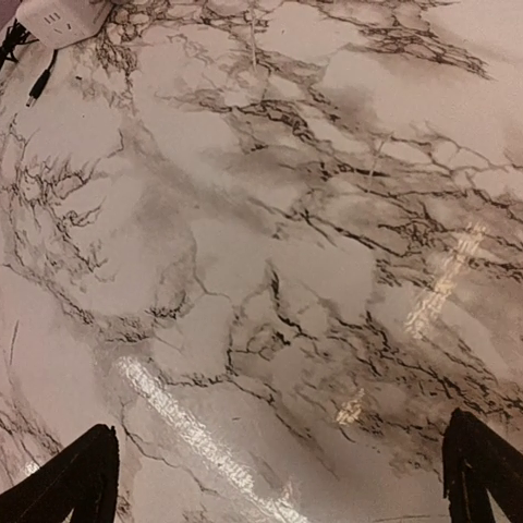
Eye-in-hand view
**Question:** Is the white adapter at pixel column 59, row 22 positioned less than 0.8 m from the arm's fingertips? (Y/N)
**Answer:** Y

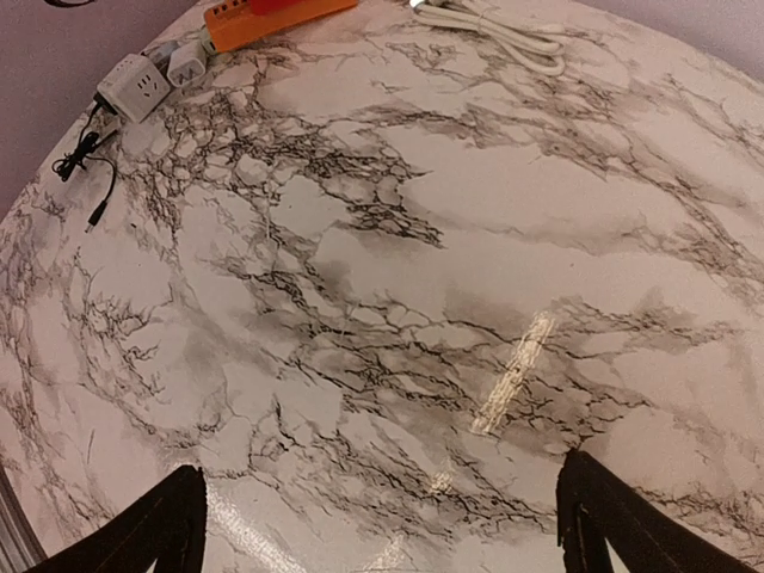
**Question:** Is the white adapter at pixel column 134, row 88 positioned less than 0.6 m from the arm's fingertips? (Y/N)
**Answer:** Y

